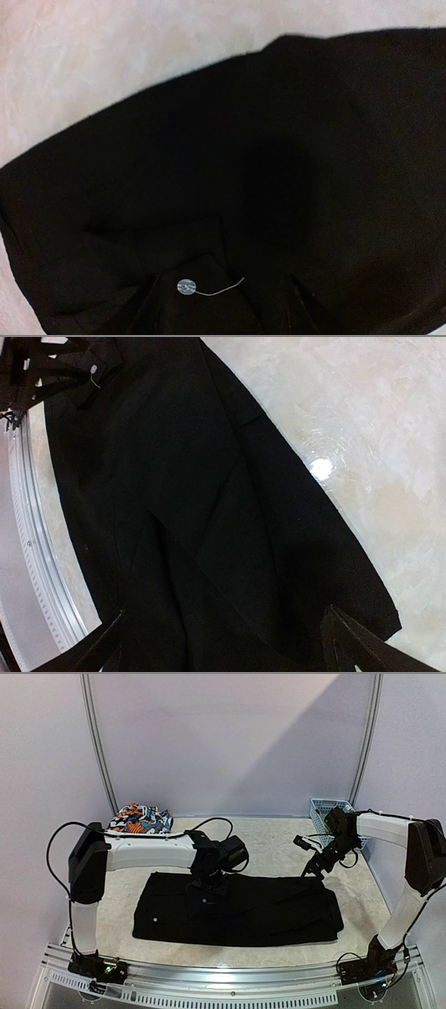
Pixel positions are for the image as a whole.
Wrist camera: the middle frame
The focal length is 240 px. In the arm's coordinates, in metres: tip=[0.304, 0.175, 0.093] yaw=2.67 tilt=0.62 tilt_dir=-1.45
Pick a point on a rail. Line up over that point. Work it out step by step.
Rail: at (35, 568)
Spot straight below the gripper: (264, 584)
Error right in the picture ≈ -0.388 m
Error up in the picture ≈ -0.035 m (as if seen from straight overhead; perspective puts the point's pixel above the landing spot)
Picture right, in the arm's axes = (cos(yaw), sin(yaw)) = (cos(2.67), sin(2.67)) = (-0.891, 0.454)
Picture up, in the arm's axes = (-sin(yaw), cos(yaw)) = (-0.454, -0.891)
Move = error right × picture right + error up × picture up = -0.388 × (-0.891, 0.454) + (-0.035) × (-0.454, -0.891) = (0.362, -0.145) m
Goal = tip + move = (0.304, 0.175) + (0.362, -0.145) = (0.666, 0.030) m
Length of the move = √(0.362² + (-0.145)²) = 0.390 m
Lined up before the move (within 0.02 m)? 0.390 ≥ 0.02, so no
